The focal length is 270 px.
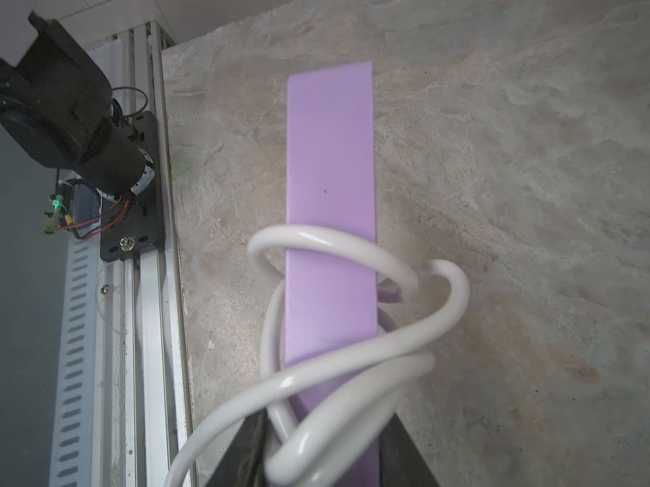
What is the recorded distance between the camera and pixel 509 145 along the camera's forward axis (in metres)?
0.31

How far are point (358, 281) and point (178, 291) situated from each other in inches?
10.68

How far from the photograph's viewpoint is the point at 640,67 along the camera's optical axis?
1.076 ft

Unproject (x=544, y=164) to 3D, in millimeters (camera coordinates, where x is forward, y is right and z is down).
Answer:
(292, 228, -76)

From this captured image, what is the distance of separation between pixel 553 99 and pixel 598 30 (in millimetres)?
125

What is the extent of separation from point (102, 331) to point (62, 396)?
0.06m

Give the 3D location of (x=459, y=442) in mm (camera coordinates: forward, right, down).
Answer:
(205, 103, 144)

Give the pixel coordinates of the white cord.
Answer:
(363, 363)

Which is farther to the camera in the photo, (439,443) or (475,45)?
(475,45)

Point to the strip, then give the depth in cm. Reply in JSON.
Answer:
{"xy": [330, 168], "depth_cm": 8.6}

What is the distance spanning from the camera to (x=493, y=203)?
0.28m

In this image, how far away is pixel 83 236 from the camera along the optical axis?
0.32 meters

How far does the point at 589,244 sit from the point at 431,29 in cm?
33.0

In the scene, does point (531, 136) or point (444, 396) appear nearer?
point (444, 396)

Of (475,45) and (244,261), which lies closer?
(244,261)

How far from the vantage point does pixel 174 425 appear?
23.6cm

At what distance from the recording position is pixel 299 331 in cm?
7.7

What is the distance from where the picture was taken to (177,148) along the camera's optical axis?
37.3 cm

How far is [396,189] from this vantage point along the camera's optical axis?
0.991 feet
